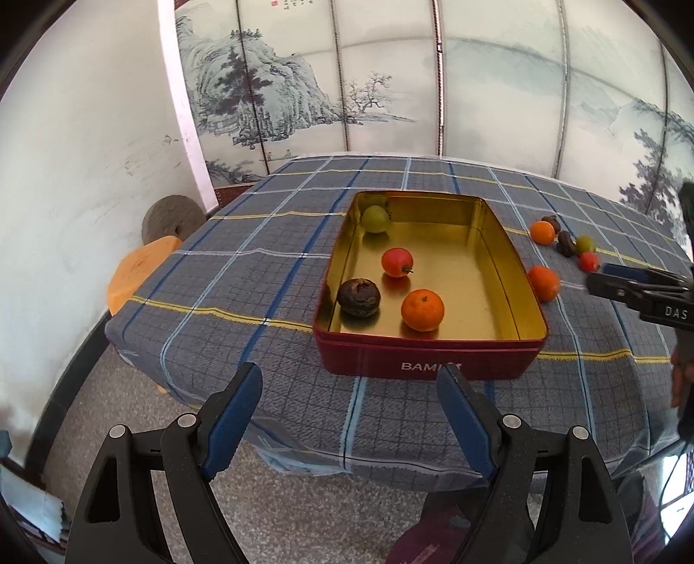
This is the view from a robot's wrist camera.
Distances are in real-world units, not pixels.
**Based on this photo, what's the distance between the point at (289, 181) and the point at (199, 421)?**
0.566 metres.

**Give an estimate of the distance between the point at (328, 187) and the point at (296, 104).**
0.963 metres.

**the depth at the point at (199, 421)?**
0.068 metres.

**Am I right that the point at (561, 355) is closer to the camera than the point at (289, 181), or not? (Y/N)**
Y.

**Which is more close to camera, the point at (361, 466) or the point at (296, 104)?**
The point at (361, 466).

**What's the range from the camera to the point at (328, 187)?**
0.491 metres.

